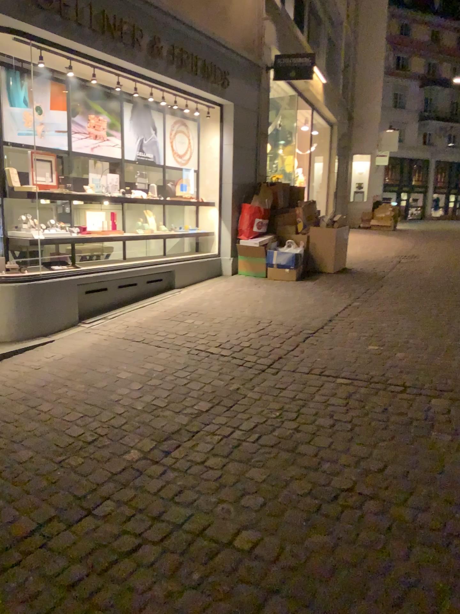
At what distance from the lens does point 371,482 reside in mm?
2205

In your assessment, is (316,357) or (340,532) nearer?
(340,532)

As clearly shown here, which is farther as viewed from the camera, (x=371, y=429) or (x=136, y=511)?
(x=371, y=429)

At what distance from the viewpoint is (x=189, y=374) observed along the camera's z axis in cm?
359

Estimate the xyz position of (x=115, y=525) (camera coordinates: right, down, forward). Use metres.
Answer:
(-0.47, 0.92, 2.08)

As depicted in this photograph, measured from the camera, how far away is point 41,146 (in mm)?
4613

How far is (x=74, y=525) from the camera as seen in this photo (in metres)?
2.10

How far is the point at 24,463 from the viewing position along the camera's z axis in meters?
2.54

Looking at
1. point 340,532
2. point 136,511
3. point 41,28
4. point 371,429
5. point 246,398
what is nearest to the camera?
point 340,532

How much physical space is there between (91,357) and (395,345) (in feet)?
7.74

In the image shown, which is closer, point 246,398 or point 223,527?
point 223,527

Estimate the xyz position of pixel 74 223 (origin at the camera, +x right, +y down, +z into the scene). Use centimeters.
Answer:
(-150, -75, 492)

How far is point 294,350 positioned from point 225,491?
189cm

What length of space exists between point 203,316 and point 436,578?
11.2 feet

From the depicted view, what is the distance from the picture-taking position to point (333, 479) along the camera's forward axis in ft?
7.38

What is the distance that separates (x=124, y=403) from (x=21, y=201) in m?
2.38

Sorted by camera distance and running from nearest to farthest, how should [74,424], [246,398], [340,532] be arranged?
[340,532] < [74,424] < [246,398]

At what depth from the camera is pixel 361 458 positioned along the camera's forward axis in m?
2.40

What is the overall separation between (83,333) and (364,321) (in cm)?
251

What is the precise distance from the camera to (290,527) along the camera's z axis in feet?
6.45

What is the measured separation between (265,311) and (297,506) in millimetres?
2991

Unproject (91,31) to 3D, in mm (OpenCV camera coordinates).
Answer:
(-1180, -2299, 4332)

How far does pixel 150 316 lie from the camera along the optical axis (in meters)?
4.89
